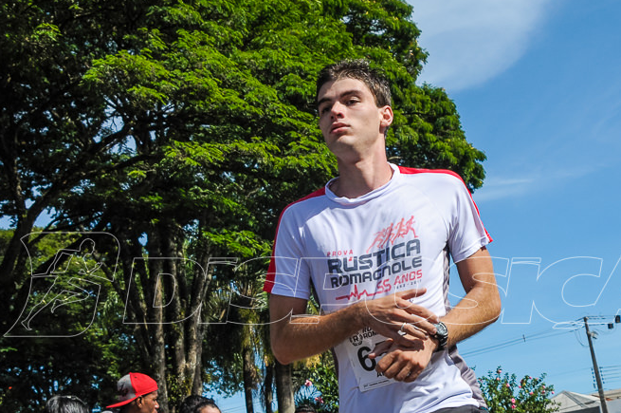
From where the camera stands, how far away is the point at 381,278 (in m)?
2.62

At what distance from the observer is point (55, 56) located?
656 inches

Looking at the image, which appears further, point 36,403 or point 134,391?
point 36,403

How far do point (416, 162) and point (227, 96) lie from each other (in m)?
6.48

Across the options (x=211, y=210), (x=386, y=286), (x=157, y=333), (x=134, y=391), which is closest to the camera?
(x=386, y=286)

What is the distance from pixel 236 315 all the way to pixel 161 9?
9882 millimetres

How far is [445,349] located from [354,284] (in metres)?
0.36

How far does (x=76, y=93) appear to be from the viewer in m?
17.8

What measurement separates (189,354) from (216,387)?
9.54m

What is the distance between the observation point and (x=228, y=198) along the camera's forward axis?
50.5ft

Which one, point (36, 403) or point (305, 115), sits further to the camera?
point (36, 403)

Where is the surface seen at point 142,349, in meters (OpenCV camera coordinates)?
(-3.68, 3.15, 19.08)

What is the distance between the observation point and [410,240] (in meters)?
2.63

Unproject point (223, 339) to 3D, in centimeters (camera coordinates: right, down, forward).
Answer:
(-253, 387, 2511)

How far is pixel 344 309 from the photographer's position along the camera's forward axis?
249cm

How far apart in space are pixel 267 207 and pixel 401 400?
1405cm

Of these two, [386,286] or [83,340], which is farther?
[83,340]

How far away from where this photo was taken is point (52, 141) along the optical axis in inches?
737

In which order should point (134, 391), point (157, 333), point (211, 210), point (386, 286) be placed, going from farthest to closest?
1. point (157, 333)
2. point (211, 210)
3. point (134, 391)
4. point (386, 286)

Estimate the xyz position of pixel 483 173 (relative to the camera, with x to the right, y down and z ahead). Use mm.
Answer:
(4608, -889, 22800)

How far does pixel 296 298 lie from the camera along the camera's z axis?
109 inches

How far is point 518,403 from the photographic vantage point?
28411 millimetres

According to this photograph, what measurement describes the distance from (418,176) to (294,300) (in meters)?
0.58
